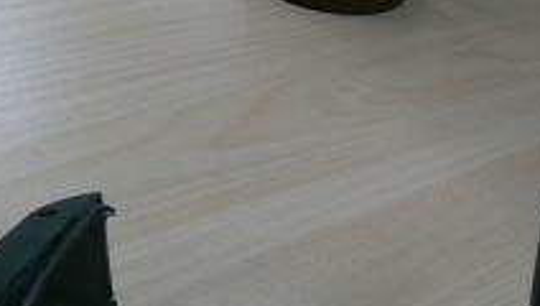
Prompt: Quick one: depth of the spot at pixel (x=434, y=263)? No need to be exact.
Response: 18 cm

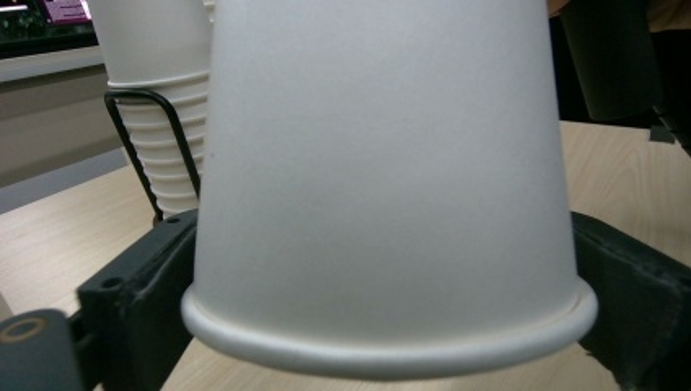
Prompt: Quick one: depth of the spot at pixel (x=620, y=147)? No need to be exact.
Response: 37 cm

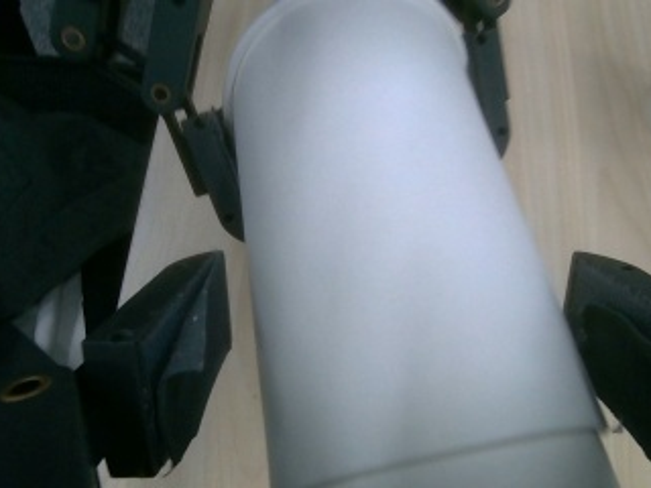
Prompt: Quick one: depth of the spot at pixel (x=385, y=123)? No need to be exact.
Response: 9 cm

